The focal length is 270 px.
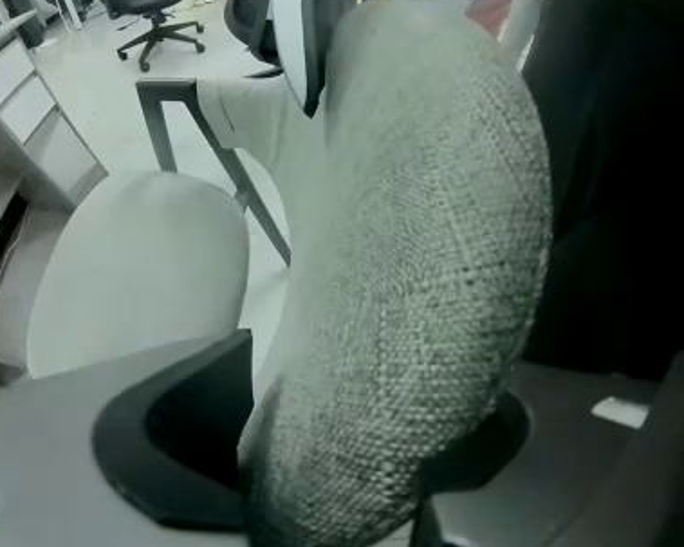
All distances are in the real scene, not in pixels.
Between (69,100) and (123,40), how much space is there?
34.60 inches

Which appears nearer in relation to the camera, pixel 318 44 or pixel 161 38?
pixel 318 44

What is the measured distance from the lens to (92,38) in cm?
130.1

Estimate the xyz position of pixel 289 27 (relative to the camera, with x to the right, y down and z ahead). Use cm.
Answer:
(-2.6, -13.2, 10.7)

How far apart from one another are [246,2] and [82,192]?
1000 mm

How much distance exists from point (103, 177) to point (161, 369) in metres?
1.341

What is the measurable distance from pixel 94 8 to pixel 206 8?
2.027 metres

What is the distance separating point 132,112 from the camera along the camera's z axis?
3.429ft

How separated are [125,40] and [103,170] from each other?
1.720 m

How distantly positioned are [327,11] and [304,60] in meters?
0.034

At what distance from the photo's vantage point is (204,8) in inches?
62.01

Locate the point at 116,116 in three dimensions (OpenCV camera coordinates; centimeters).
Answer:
(-124.6, -80.2, 102.4)

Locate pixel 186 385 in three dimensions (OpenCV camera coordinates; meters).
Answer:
(-0.044, 0.035, 0.074)

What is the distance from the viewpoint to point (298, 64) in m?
0.125

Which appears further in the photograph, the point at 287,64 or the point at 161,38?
the point at 161,38

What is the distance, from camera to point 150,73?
1170 millimetres

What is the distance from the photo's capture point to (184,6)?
154.0 cm

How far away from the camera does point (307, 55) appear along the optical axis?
0.120 metres

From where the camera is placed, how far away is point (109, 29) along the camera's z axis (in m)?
1.366

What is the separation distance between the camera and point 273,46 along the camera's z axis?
721 mm
